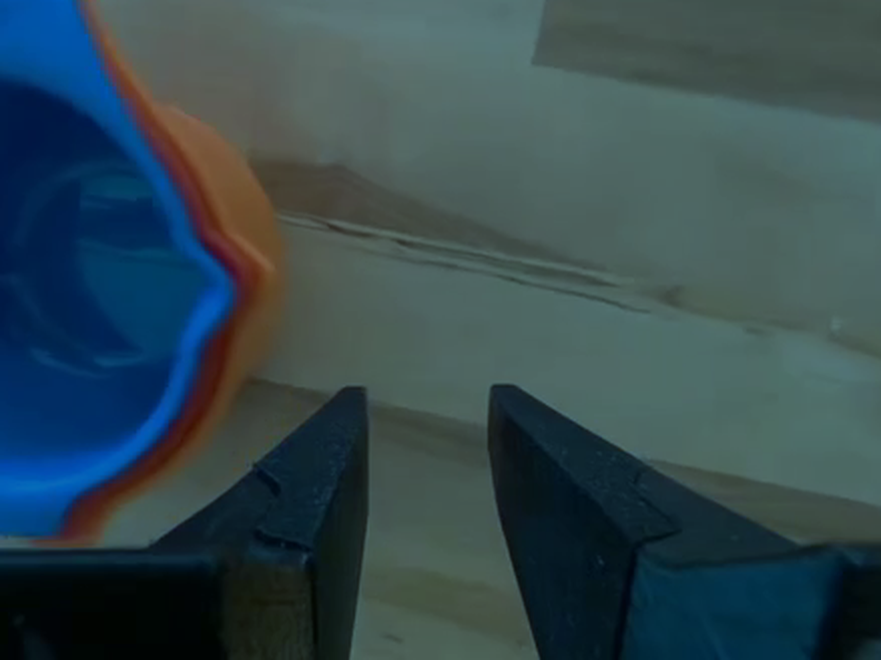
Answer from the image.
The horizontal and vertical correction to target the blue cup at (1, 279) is 100 millimetres to the left and 6 millimetres up.
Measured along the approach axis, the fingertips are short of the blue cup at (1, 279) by 51 millimetres.
